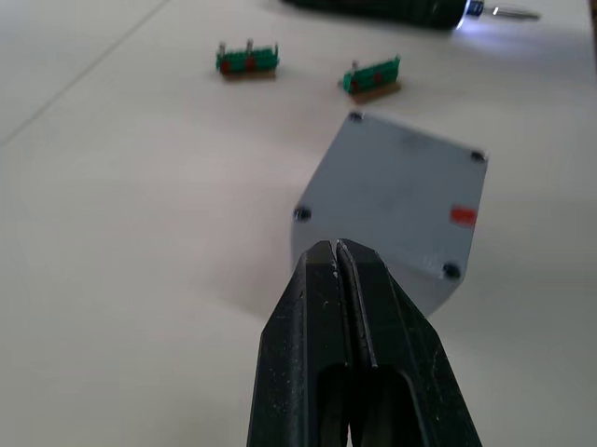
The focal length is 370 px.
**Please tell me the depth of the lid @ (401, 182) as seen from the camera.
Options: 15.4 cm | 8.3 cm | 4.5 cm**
15.4 cm

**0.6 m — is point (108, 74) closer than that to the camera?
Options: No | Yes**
Yes

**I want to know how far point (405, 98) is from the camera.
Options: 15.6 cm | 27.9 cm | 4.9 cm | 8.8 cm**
27.9 cm

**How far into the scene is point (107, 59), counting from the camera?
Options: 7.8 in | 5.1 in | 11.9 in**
11.9 in

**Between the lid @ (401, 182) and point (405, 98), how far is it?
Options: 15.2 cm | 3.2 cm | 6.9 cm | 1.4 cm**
15.2 cm

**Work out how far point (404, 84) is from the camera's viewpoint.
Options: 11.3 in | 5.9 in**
11.3 in

